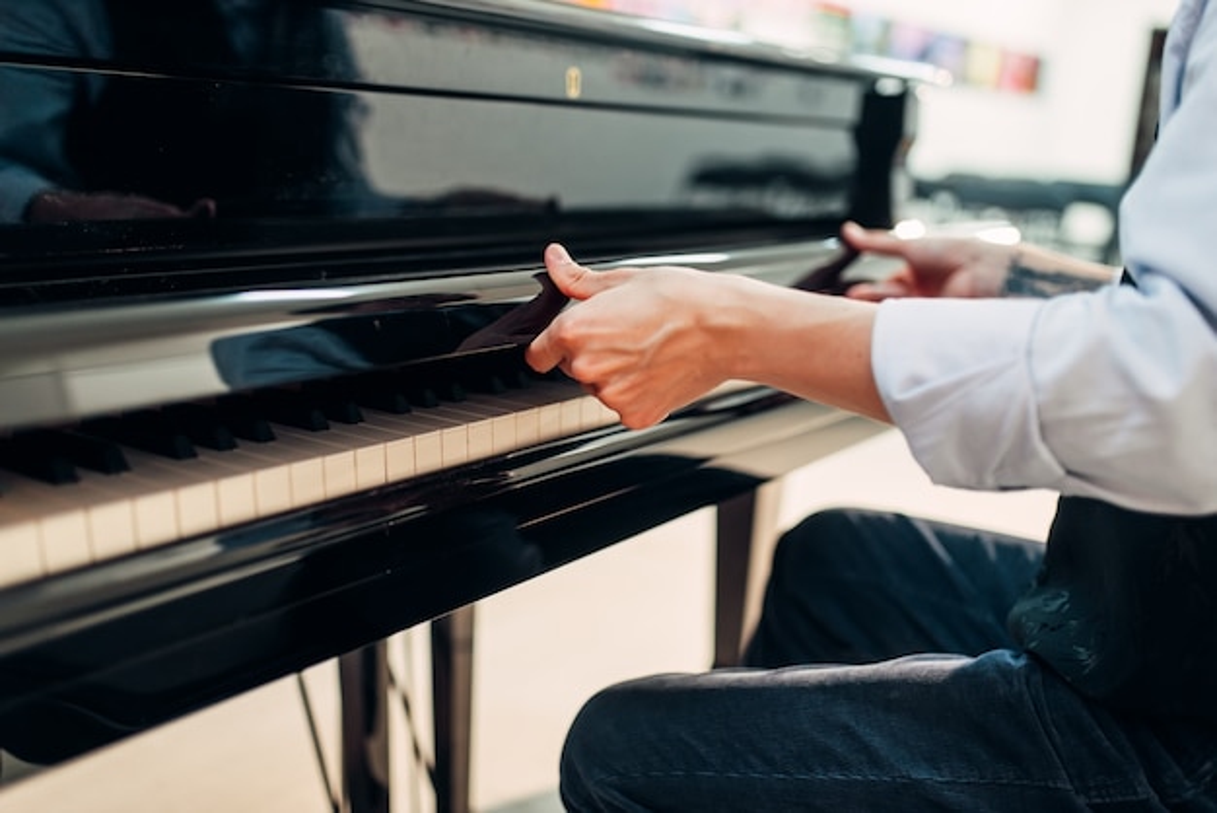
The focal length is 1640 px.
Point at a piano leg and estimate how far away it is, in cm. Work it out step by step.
Position in the image: (739, 566)
Edge pixels: (722, 666), (757, 489)
Span in pixels = sqrt((757 - 722)^2 + (666 - 489)^2) = 180 px
Physical span: about 16.4 cm
Depth = focal length * physical span / span in pixels = 1640 * 16.4 / 180 = 149.4 cm
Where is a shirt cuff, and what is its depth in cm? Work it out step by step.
Position in the image: (965, 389)
Edge pixels: (914, 300), (1019, 487)
Span in pixels = sqrt((1019 - 914)^2 + (487 - 300)^2) = 214 px
Physical span: about 10.8 cm
Depth = focal length * physical span / span in pixels = 1640 * 10.8 / 214 = 82.8 cm
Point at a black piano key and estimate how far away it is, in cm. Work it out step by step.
Position in the image: (144, 434)
Edge pixels: (84, 423), (197, 452)
Span in pixels = sqrt((197 - 84)^2 + (452 - 423)^2) = 117 px
Physical span: about 5.9 cm
Depth = focal length * physical span / span in pixels = 1640 * 5.9 / 117 = 82.7 cm
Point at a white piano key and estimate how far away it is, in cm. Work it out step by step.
Position in the image: (327, 459)
Edge pixels: (288, 426), (347, 493)
Span in pixels = sqrt((347 - 288)^2 + (493 - 426)^2) = 89 px
Physical span: about 4.6 cm
Depth = focal length * physical span / span in pixels = 1640 * 4.6 / 89 = 84.8 cm
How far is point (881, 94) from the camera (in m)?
1.543
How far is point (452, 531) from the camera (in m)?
0.927
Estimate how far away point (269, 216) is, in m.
1.037
